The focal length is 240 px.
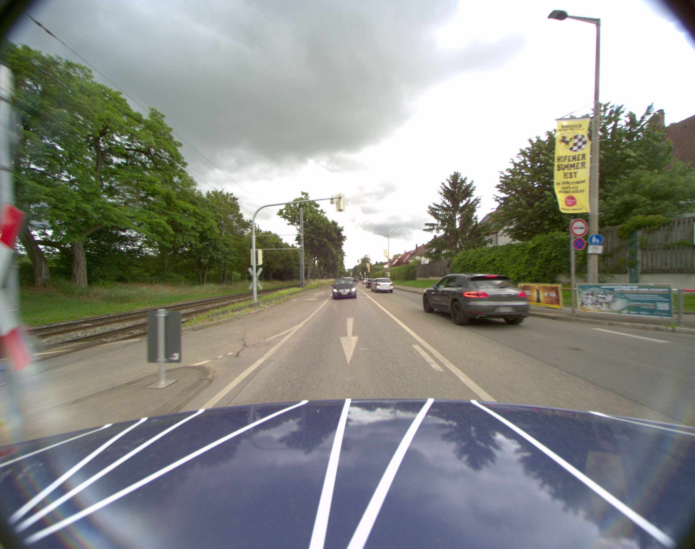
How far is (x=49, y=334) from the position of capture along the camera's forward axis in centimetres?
967

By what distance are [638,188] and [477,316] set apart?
14066 mm

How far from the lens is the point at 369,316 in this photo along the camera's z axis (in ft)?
33.0

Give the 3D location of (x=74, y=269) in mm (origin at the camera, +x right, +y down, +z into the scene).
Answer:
(-19362, -570, 17220)

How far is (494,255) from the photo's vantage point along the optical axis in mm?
18084

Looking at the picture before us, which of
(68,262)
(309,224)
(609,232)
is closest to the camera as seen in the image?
(609,232)

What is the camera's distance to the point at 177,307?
17752 mm

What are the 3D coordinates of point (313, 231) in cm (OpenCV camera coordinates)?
(-513, -660, 3557)

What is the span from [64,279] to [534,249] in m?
31.6

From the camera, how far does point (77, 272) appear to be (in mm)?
17219

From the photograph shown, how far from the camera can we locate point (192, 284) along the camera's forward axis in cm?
2867

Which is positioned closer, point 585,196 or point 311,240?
point 585,196

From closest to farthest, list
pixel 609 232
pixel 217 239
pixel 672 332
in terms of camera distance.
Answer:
pixel 672 332 < pixel 609 232 < pixel 217 239

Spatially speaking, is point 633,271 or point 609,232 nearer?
point 633,271

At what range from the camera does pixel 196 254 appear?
31.2m

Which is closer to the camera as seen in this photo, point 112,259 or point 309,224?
point 112,259

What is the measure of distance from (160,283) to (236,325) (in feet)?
69.4

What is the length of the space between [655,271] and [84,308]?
91.1ft

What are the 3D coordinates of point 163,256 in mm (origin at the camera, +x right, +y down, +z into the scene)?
(-18707, -2075, 24688)

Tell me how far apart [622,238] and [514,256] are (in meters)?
5.97

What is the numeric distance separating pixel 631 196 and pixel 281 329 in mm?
18235

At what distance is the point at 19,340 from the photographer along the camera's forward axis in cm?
868

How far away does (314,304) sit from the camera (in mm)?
15858
